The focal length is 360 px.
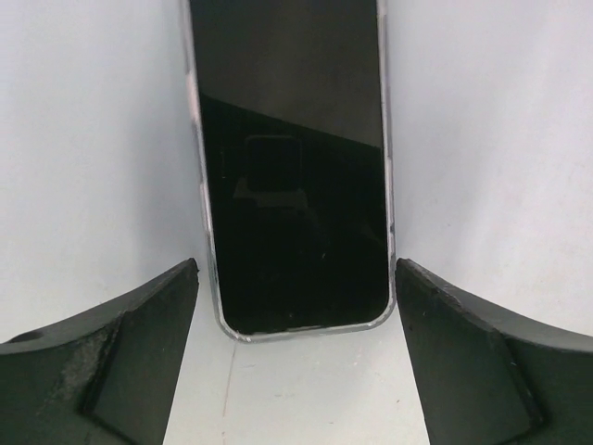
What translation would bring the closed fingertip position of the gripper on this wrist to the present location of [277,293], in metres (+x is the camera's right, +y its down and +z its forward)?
(-0.008, 0.011, 0.003)

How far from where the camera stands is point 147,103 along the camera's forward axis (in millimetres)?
144

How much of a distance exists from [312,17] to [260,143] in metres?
0.05

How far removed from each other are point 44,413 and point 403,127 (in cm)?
14.5

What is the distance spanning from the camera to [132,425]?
0.09 m

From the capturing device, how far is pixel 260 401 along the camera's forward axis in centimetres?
17.0

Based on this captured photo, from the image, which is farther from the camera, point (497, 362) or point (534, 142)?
point (534, 142)

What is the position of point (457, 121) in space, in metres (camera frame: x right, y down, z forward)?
(0.067, -0.044, 0.152)

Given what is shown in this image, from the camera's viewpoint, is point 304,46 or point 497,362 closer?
point 497,362

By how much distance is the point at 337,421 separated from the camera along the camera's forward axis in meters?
0.17

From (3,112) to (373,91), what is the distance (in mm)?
147

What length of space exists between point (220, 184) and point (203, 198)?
0.035 ft

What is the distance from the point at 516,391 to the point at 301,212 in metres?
0.10

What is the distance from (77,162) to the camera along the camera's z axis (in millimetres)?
147

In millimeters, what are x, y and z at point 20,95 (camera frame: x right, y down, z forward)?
(-110, -52, 142)

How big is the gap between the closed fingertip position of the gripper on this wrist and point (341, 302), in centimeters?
2.6

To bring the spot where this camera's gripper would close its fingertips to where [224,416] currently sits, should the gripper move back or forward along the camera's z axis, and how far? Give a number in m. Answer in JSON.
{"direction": "forward", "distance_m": 0.021}

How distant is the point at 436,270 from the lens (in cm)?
16.3

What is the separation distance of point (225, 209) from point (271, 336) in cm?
5.9

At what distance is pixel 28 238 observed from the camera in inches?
5.96

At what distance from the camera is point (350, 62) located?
139mm

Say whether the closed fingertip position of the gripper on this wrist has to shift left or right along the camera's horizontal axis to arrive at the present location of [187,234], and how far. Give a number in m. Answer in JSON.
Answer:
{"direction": "left", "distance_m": 0.046}

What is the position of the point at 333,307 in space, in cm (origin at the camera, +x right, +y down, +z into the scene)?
(1.4, 3.5, 15.5)

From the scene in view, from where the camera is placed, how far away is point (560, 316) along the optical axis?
0.560ft
